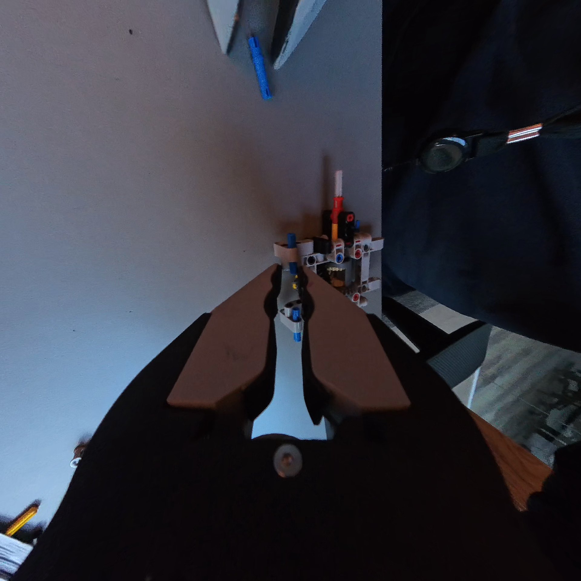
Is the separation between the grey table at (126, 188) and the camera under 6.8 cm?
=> no
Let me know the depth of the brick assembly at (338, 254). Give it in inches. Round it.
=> about 6 in
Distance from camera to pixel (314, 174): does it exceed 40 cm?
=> no
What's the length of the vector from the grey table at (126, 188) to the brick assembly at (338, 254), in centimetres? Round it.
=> about 12 cm
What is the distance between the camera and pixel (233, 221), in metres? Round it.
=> about 0.15 m
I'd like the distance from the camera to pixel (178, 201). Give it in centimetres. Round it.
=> about 13 cm
